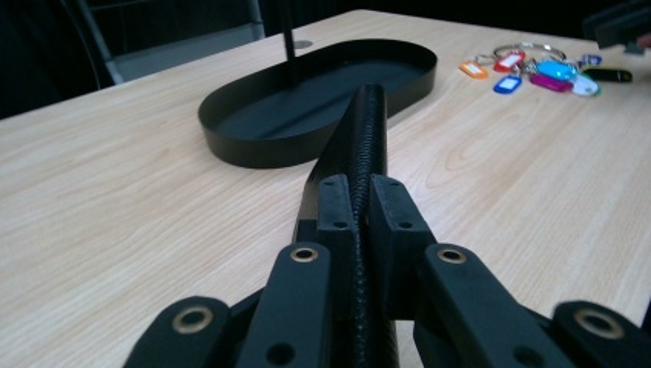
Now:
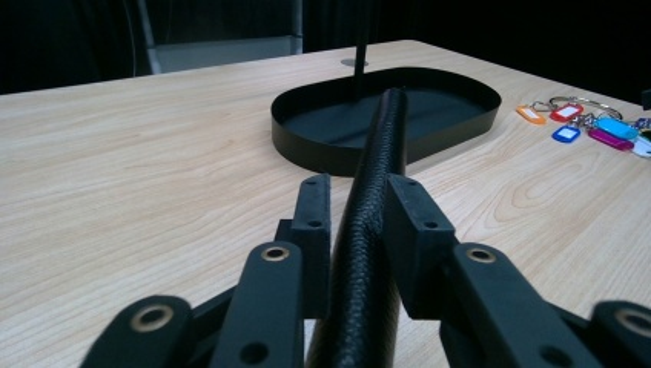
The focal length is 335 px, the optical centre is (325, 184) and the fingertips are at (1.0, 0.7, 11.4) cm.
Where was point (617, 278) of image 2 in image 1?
[541, 226]
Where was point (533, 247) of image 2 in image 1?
[462, 209]
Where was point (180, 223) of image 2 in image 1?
[109, 244]
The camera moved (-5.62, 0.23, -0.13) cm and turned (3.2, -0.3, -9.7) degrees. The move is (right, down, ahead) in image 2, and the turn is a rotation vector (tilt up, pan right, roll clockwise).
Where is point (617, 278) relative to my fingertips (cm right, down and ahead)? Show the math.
In image 1: (541, 226)
Lens distortion: small
Without the rotation = (541, 226) rotated by (-3.2, 0.3, 9.7) degrees = (534, 282)
Disparity in x = 534 - 617 = -83 px
Pixels from centre = 534 - 325 = 209 px
Depth = (focal length * move right - pixels from centre * move ahead) / disparity = (335 * (-5.62) - 209 * (-0.13)) / (-83) = (-1882.7 - (-27.17)) / (-83) = -1855.53 / (-83) = 22.4 cm
Right of the camera ~ 19.8 cm
Down from the camera ~ 6.3 cm
Offset = (right, down, depth) - fingertips = (19.8, 6.3, 22.4) - (1.0, 0.7, 11.4) = (18.8, 5.6, 11.0) cm
Between the fingers? no
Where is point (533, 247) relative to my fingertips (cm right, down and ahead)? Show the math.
In image 1: (462, 209)
Lens distortion: small
Without the rotation = (462, 209) rotated by (-3.2, 0.3, 9.7) degrees = (457, 251)
Disparity in x = 457 - 533 = -76 px
Pixels from centre = 457 - 325 = 132 px
Depth = (focal length * move right - pixels from centre * move ahead) / disparity = (335 * (-5.62) - 132 * (-0.13)) / (-76) = (-1882.7 - (-17.16)) / (-76) = -1865.54 / (-76) = 24.5 cm
Right of the camera ~ 15.4 cm
Down from the camera ~ 4.7 cm
Offset = (right, down, depth) - fingertips = (15.4, 4.7, 24.5) - (1.0, 0.7, 11.4) = (14.4, 4.0, 13.1) cm
Between the fingers? no
